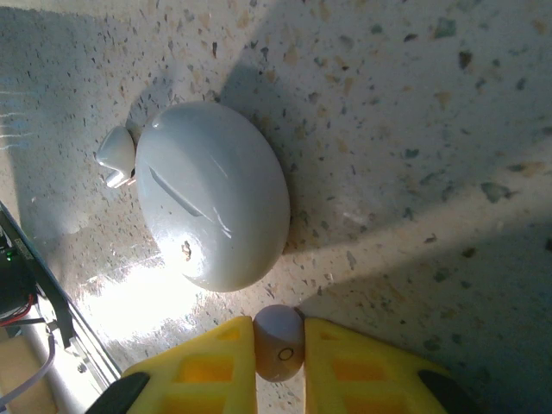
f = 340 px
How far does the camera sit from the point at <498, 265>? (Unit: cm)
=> ~5.6cm
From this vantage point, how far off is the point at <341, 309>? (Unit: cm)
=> ~8.3cm
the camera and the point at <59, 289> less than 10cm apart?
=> no
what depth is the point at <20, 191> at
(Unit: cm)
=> ~31.0cm
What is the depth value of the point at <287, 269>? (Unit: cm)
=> ~9.2cm
